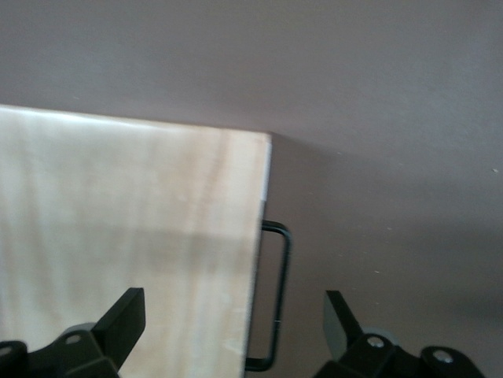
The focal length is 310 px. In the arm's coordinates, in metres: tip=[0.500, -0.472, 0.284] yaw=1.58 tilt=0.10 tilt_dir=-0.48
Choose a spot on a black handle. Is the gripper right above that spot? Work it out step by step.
Black handle: pixel (278, 301)
Where the gripper would land: (245, 252)
Error right in the picture ~ 0.033 m
Error up in the picture ~ -0.163 m
Picture right, in the arm's axes = (cos(yaw), sin(yaw)) = (cos(1.58), sin(1.58)) = (-0.009, 1.000)
Picture up, in the arm's axes = (-sin(yaw), cos(yaw)) = (-1.000, -0.009)
Move = error right * picture right + error up * picture up = 0.033 * (-0.009, 1.000) + (-0.163) * (-1.000, -0.009) = (0.163, 0.034) m
Target = tip + move = (0.500, -0.472) + (0.163, 0.034) = (0.663, -0.438) m
Distance to move = sqrt(0.163**2 + 0.034**2) = 0.167 m
Lined up (within 0.02 m)? 0.167 >= 0.02, so no
